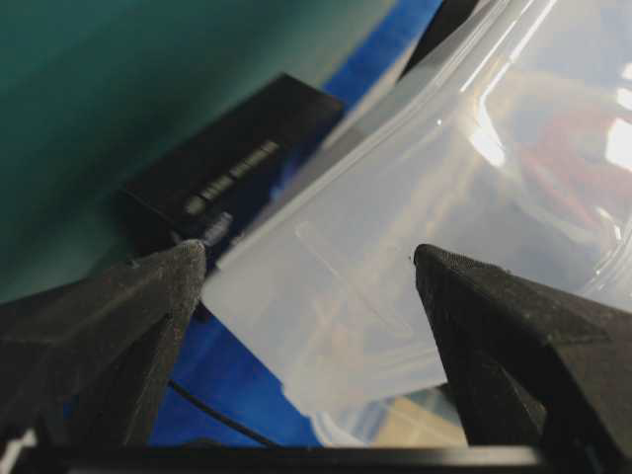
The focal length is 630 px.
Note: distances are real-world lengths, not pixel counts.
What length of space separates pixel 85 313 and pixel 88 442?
0.032 meters

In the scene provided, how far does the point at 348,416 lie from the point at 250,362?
6.8 centimetres

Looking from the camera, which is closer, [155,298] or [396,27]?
[155,298]

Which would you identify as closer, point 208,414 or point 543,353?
point 543,353

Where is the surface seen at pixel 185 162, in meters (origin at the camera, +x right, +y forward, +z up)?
(-0.065, 0.342, 0.038)

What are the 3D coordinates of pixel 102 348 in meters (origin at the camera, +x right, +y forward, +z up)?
(-0.034, 0.104, -0.019)

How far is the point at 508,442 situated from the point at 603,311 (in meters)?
0.033

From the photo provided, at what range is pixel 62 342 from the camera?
9.3 cm

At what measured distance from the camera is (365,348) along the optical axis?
362 mm

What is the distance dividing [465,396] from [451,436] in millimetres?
246

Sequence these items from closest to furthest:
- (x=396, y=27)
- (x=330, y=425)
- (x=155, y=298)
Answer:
1. (x=155, y=298)
2. (x=330, y=425)
3. (x=396, y=27)

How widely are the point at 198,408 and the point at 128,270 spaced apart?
249mm

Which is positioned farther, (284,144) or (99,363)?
(284,144)

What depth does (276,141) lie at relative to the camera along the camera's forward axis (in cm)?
35.7

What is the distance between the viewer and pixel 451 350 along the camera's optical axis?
0.139 meters

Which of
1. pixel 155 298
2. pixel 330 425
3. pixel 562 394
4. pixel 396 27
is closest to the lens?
pixel 562 394

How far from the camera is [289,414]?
362 millimetres

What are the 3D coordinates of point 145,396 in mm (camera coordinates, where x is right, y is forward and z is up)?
(-33, 130, -34)

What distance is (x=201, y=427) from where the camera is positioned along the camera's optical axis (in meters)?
0.355

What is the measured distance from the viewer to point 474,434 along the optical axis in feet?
0.414

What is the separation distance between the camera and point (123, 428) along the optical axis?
0.124 metres

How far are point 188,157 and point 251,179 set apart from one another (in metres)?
0.038

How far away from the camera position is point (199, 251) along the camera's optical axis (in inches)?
6.34
